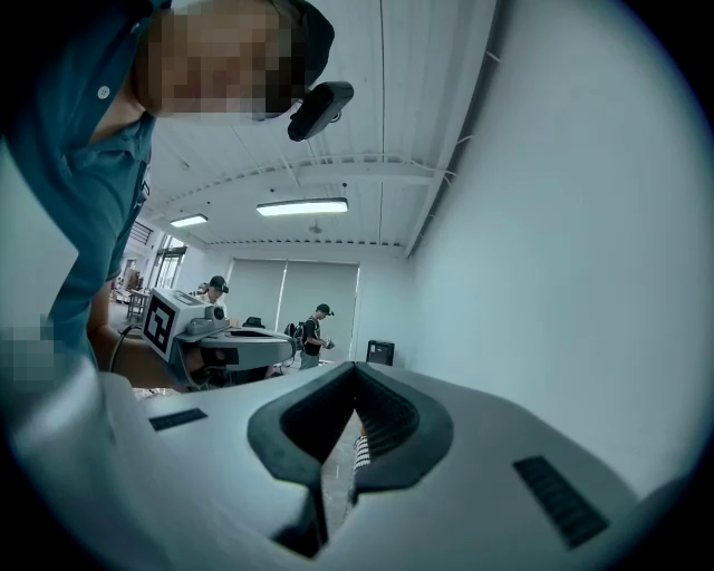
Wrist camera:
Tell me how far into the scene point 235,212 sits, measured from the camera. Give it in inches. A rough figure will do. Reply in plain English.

The camera is separated from point 235,212 by 99 inches.

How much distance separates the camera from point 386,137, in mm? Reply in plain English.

Point 386,137 has a depth from the camera of 1259 millimetres.

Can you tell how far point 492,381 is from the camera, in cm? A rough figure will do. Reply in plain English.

The distance from the camera to point 492,381 is 72 centimetres.

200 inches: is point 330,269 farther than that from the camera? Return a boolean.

False

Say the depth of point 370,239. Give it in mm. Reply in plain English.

The distance between the lens and point 370,239 is 3218 millimetres.

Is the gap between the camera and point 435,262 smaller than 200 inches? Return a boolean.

True

